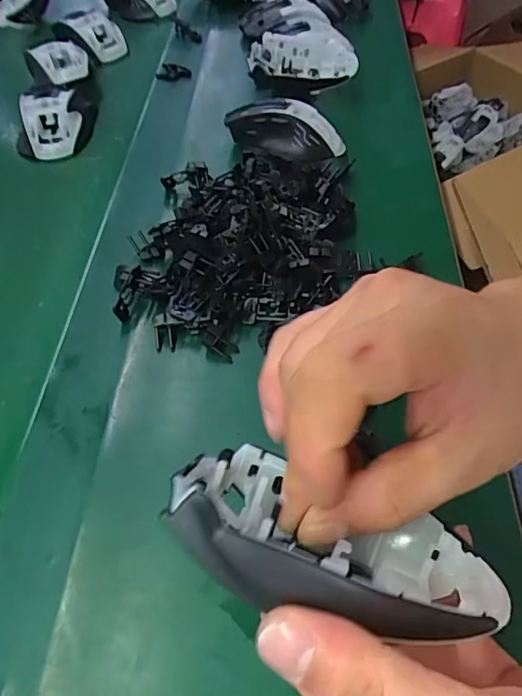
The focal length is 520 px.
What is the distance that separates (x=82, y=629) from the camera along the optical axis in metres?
0.262

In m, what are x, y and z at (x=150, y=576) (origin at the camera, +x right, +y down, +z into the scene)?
(-0.060, 0.125, 0.281)

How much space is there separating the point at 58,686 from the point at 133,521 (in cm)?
8.4

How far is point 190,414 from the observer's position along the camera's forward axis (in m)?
0.341

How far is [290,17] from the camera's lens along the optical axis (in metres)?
0.583

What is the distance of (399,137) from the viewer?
537mm

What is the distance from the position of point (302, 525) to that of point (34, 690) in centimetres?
17.0

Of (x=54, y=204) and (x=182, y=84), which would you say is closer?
(x=182, y=84)

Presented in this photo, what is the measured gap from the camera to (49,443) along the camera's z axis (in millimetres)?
324

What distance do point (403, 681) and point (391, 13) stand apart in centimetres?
83.9

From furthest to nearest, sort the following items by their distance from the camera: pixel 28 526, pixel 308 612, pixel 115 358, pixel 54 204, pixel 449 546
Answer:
pixel 54 204 > pixel 115 358 > pixel 28 526 > pixel 449 546 > pixel 308 612

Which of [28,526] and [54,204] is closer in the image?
[28,526]

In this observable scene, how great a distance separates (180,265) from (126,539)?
19.4 cm

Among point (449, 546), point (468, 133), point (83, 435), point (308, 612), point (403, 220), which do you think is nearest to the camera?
point (308, 612)

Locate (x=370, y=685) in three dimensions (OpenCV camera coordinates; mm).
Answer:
(29, 90, 137)

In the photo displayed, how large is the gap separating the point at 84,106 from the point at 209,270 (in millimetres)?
276

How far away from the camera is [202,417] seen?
0.338 meters

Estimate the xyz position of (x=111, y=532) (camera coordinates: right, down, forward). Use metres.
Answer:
(-0.085, 0.105, 0.293)

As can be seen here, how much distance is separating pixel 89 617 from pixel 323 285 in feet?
0.847

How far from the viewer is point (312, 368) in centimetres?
15.6

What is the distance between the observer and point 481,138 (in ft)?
3.502

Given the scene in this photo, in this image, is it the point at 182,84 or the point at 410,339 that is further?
the point at 182,84

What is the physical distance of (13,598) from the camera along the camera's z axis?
0.883ft
